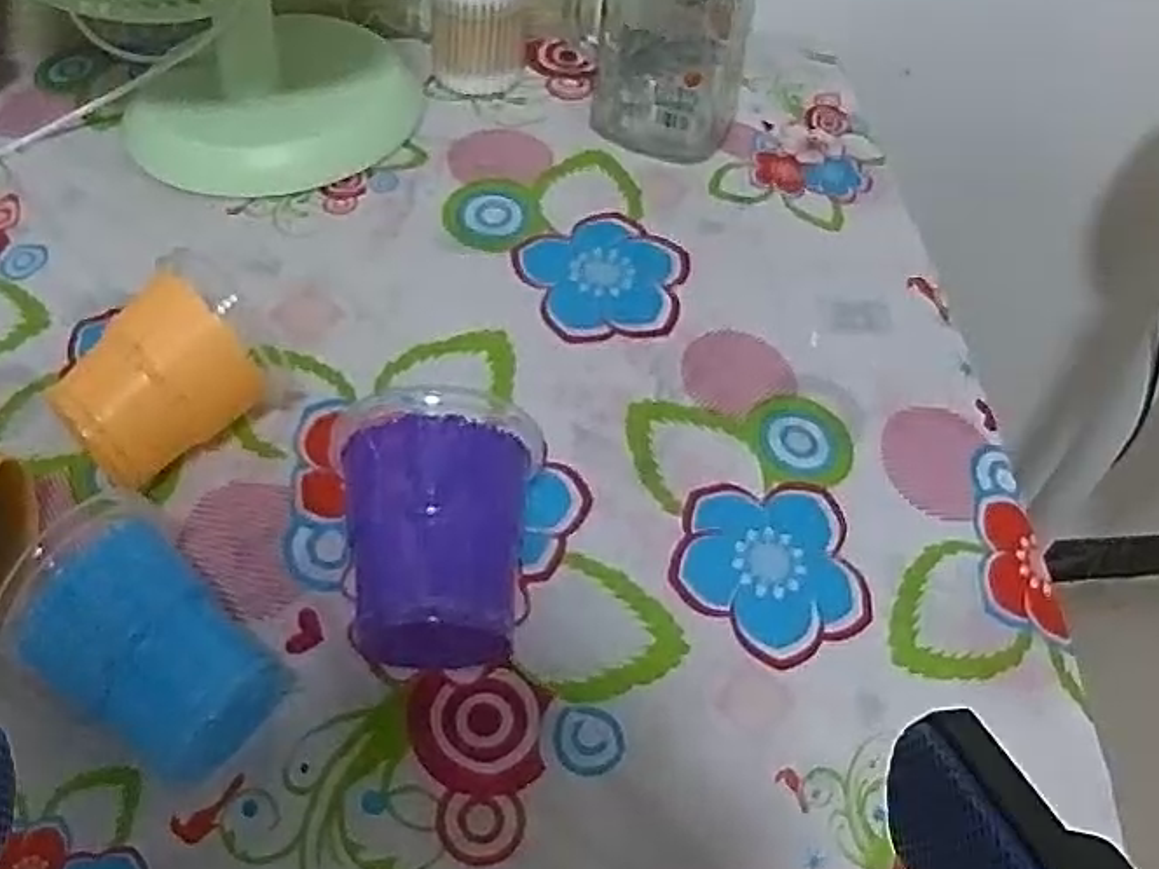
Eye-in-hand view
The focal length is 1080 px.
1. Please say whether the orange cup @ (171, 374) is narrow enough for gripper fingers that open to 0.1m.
yes
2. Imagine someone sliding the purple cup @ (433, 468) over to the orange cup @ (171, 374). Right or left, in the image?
left
